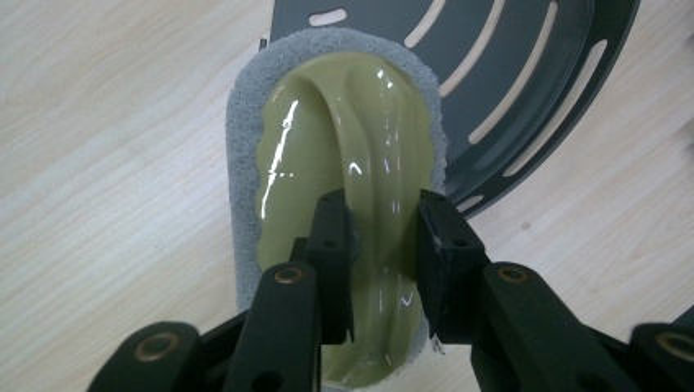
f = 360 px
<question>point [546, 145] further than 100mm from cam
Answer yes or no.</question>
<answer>yes</answer>
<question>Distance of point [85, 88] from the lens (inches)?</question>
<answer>8.5in</answer>
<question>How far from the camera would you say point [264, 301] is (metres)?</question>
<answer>0.063m</answer>
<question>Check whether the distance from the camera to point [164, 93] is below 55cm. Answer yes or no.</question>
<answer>yes</answer>
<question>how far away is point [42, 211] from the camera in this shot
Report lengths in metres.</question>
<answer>0.219m</answer>
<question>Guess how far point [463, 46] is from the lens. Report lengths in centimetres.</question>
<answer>24.6cm</answer>
